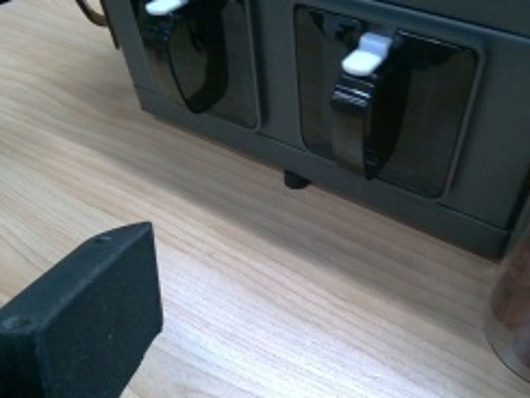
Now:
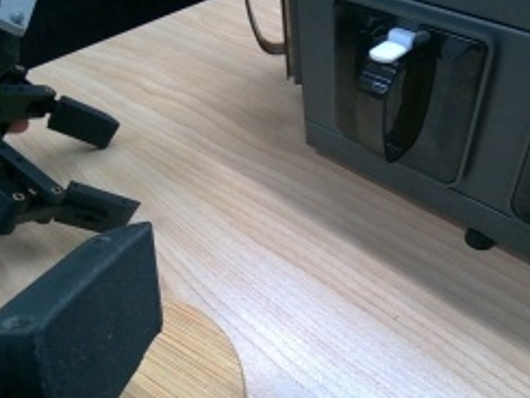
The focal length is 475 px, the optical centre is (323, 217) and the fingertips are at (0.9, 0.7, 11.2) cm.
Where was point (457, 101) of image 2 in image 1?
[239, 48]
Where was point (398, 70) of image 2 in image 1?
[175, 22]
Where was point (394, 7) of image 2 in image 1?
out of view
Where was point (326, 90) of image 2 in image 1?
[139, 52]
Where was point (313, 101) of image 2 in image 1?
[133, 65]
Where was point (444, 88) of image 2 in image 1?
[229, 38]
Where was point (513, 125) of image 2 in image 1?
[282, 63]
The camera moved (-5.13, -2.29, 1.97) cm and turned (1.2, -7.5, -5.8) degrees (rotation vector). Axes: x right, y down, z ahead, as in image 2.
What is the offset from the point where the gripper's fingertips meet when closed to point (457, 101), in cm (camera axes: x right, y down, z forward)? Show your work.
Match in image 1: (239, 48)
Lens distortion: small
With the camera's turn undone = (239, 48) rotated by (-1.2, 7.5, 5.8) degrees = (319, 57)
Shift in x = 319 - 457 = -138 px
Pixels from centre = 319 - 323 = -4 px
Depth = (focal length * move right - pixels from centre * move ahead) / shift = (475 * (-5.13) - (-4) * 1.97) / (-138) = (-2436.75 - (-7.88)) / (-138) = -2428.87 / (-138) = 17.6 cm
Right of the camera = (x - centre x) * depth / focal length = (457 - 323) * 17.6 / 475 = 5.0 cm
Down from the camera = (y - centre y) * depth / focal length = (101 - 217) * 17.6 / 475 = -4.3 cm
From the fingertips = (right, down, depth) - fingertips = (5.0, -4.3, 17.6) - (0.9, 0.7, 11.2) = (4.1, -5.0, 6.4) cm
Would closing now pinch that exact spot? no
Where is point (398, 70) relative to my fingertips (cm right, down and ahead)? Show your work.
Match in image 1: (175, 22)
Lens distortion: small
With the camera's turn undone = (175, 22) rotated by (-1.2, 7.5, 5.8) degrees = (261, 29)
Shift in x = 261 - 398 = -137 px
Pixels from centre = 261 - 323 = -62 px
Depth = (focal length * move right - pixels from centre * move ahead) / shift = (475 * (-5.13) - (-62) * 1.97) / (-137) = (-2436.75 - (-122.14)) / (-137) = -2314.61 / (-137) = 16.9 cm
Right of the camera = (x - centre x) * depth / focal length = (398 - 323) * 16.9 / 475 = 2.7 cm
Down from the camera = (y - centre y) * depth / focal length = (70 - 217) * 16.9 / 475 = -5.2 cm
From the fingertips = (right, down, depth) - fingertips = (2.7, -5.2, 16.9) - (0.9, 0.7, 11.2) = (1.8, -5.9, 5.7) cm
Would closing now pinch that exact spot? no
